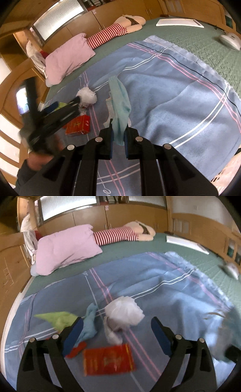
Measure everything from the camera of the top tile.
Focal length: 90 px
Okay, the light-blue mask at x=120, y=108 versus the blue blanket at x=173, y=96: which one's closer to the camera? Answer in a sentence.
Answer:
Of the light-blue mask at x=120, y=108 and the blue blanket at x=173, y=96, the shallower in depth is the light-blue mask.
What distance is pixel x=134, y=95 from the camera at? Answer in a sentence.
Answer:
The distance between the lens and pixel x=134, y=95 is 26.2 cm.
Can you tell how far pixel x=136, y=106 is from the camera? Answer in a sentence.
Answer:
Relative to the camera, pixel x=136, y=106 sits at a depth of 24.0 cm.
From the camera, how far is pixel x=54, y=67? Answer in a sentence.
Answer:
Pixel x=54, y=67 sits 65.0 cm from the camera.
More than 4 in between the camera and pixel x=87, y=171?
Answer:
nope
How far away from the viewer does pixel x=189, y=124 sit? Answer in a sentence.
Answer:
The depth of pixel x=189, y=124 is 15.0 cm.
